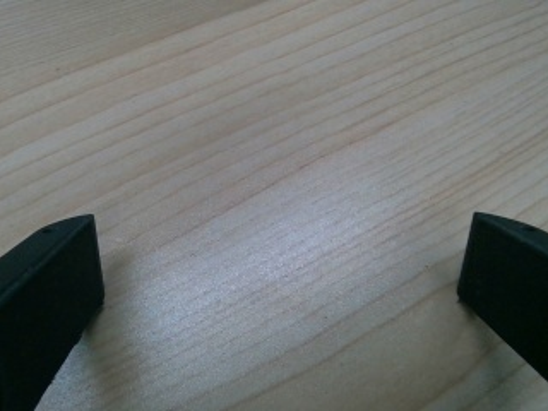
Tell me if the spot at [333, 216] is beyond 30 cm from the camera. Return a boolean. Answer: false
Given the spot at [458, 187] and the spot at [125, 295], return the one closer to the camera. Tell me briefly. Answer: The spot at [125, 295] is closer to the camera.
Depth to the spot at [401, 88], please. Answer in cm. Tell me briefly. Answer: 17.2 cm.
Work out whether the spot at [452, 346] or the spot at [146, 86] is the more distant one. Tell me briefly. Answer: The spot at [146, 86], by depth.
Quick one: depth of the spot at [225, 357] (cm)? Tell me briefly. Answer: Looks like 11.6 cm.
